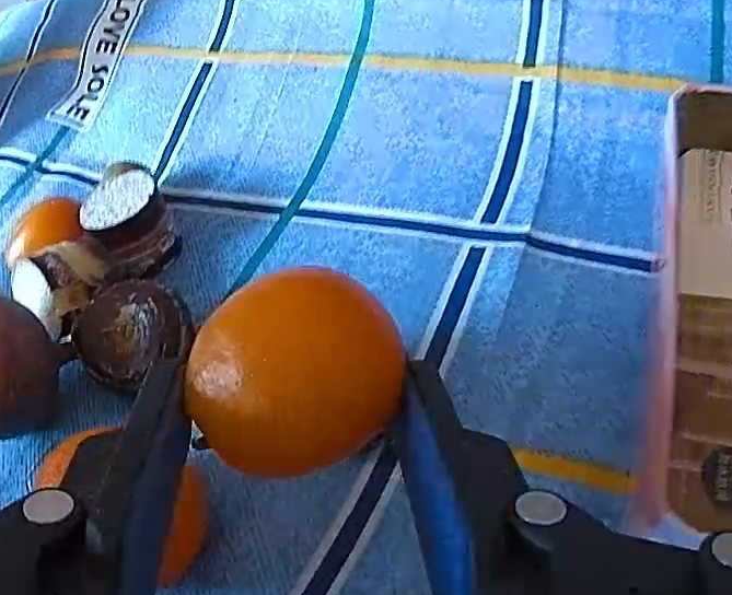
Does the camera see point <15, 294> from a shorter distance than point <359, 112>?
yes
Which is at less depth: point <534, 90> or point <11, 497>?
point <11, 497>
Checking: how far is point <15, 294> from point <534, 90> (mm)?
215
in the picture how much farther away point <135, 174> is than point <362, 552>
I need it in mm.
89
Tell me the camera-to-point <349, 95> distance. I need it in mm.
280
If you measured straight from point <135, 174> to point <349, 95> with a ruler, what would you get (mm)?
98
